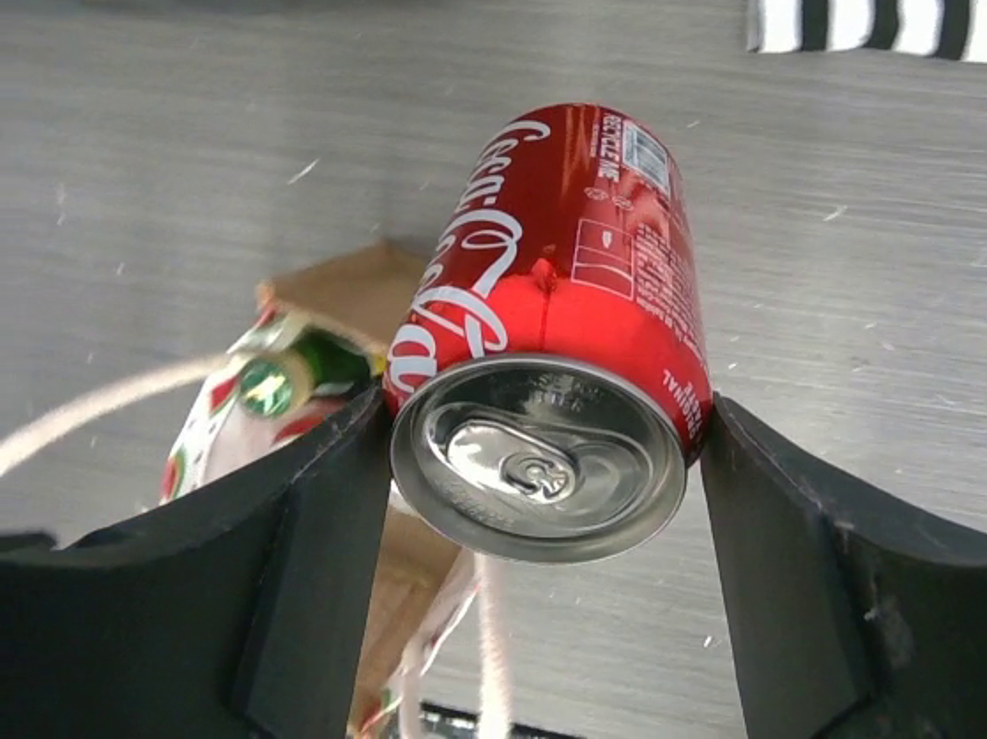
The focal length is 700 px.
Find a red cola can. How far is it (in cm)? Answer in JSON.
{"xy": [549, 389], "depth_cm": 11.7}
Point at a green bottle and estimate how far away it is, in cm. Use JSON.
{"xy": [280, 380], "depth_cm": 28.6}
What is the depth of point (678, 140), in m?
0.43
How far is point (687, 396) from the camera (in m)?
0.12
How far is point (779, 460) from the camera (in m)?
0.10
